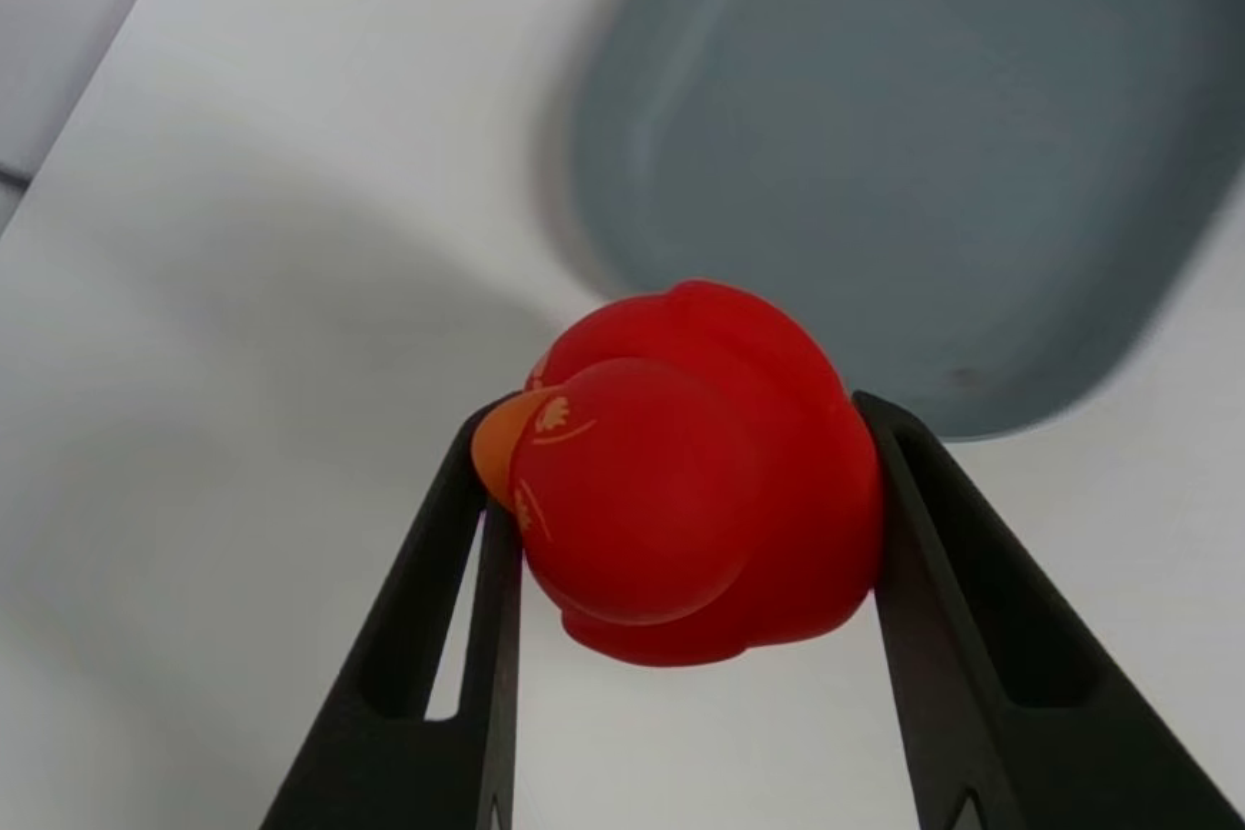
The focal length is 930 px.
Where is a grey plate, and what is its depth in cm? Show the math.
Location: (916, 132)
Opposite edges: (573, 189), (1225, 189)
Size in the image = 1225 - 573 = 652 px
Real size ≈ 15.1 cm
Distance = focal length · real size / size in the image = 930 · 15.1 / 652 = 21.5 cm
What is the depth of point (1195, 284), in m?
0.207
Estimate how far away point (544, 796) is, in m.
0.235
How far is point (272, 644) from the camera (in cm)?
25.3
